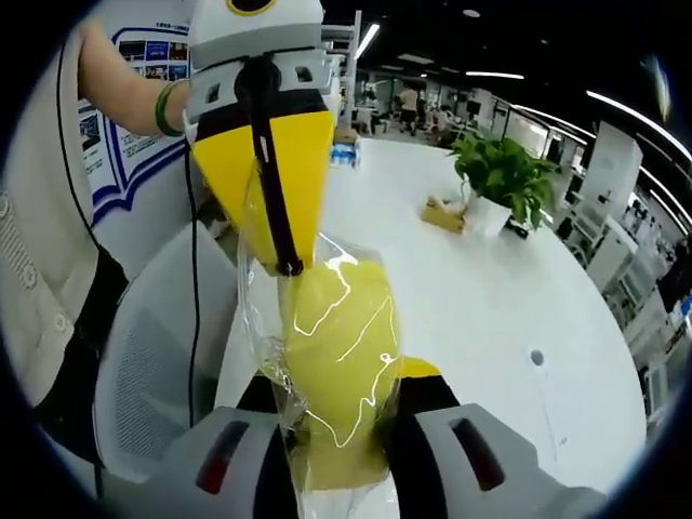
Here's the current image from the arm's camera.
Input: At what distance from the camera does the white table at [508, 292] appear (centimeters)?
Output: 46.0 cm.
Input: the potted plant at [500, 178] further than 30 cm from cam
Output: Yes.
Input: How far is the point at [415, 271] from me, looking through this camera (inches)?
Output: 19.6 in.
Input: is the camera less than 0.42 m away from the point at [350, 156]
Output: No.
